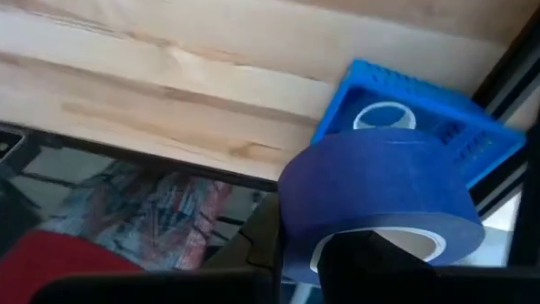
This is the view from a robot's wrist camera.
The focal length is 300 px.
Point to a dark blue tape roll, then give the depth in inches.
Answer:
(382, 196), 2.9 inches
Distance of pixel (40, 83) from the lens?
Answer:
In this image, the depth of pixel (40, 83) is roughly 11.4 inches.
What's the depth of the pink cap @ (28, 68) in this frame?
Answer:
I can't see the pink cap here.
